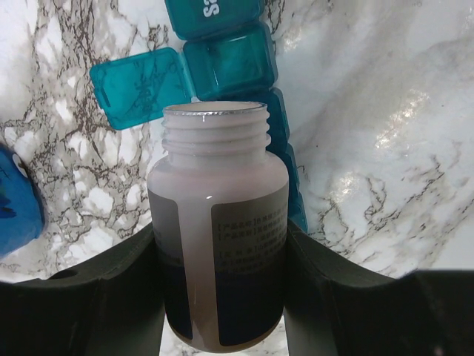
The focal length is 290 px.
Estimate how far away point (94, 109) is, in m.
0.18
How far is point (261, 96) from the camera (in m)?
0.13
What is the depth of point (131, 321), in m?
0.09
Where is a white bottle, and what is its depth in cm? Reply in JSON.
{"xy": [218, 189], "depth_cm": 8.2}
